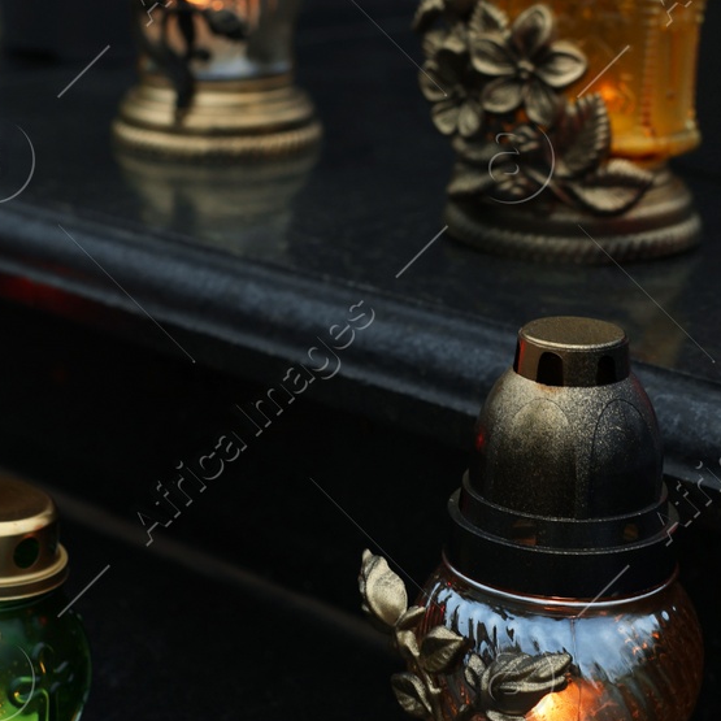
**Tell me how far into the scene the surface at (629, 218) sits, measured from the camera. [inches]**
approx. 49.5 in

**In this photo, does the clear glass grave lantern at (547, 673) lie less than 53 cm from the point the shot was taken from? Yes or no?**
no

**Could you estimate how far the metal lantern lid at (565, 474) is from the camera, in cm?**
approx. 97.7 cm

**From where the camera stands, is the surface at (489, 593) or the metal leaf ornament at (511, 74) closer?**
the surface at (489, 593)

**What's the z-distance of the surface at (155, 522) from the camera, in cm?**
approx. 133.8 cm

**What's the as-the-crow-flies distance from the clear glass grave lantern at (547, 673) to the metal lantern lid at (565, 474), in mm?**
approx. 60 mm

